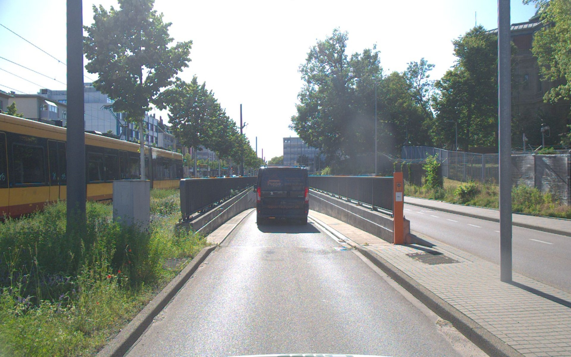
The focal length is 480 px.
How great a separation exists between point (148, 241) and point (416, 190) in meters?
30.6

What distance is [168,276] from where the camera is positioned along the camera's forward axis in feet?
23.8

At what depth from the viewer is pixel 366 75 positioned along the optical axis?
226ft

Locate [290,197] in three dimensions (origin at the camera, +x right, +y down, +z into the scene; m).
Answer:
(0.00, 0.78, 17.82)

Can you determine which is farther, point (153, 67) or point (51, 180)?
point (51, 180)

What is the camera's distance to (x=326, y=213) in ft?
84.9

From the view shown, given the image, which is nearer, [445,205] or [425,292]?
[425,292]

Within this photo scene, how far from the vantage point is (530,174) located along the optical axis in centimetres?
2166

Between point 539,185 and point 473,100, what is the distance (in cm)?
3242

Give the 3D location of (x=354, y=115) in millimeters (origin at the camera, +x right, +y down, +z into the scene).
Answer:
(8744, -7840, 65360)

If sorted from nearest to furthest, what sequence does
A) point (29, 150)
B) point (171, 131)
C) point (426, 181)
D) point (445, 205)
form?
point (29, 150) → point (171, 131) → point (445, 205) → point (426, 181)

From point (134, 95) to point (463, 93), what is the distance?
144 ft

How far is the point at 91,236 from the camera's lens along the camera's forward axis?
23.9 ft

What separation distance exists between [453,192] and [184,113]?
16160 millimetres

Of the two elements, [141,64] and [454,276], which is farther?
[141,64]

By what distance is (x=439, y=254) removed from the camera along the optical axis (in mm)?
8960

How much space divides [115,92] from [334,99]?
56.6 m

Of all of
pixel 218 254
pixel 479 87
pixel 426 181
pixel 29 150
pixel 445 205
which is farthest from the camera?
pixel 479 87

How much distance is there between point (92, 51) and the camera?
12.4 meters

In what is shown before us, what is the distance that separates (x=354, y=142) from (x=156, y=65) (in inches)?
2349

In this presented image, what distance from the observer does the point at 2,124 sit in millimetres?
14088

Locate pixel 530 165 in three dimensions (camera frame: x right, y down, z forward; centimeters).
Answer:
(1082, -43, 2160)

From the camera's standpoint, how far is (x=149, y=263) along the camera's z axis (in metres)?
7.09
